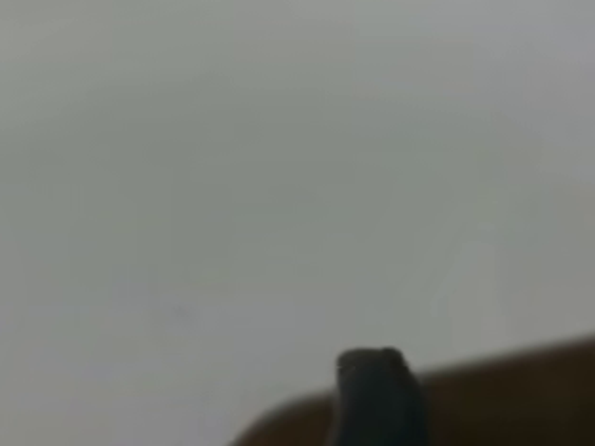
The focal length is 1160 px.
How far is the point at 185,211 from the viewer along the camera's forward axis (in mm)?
408

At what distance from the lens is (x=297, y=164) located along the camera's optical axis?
41.7 cm

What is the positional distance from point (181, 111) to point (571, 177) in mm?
142

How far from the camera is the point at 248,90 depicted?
16.85 inches

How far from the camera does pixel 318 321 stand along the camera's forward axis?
394 mm

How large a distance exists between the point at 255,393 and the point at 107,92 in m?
0.126

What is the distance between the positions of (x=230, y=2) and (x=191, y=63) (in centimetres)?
3.1

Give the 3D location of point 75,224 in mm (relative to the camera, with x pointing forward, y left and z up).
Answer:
(404, 78, -1)

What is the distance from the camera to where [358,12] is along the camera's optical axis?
0.443 meters

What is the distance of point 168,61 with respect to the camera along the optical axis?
43.1 cm

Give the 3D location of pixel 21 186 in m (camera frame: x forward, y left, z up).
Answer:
(0.409, 0.098, 0.013)

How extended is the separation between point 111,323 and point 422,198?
11.7 cm

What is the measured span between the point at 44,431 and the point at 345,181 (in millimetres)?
134

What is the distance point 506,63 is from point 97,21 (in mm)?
155

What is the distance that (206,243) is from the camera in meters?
0.403

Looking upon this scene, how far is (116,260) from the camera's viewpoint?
0.400 meters

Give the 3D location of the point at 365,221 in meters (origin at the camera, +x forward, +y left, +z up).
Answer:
(0.409, -0.024, 0.001)

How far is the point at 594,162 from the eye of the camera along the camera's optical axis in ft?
1.382
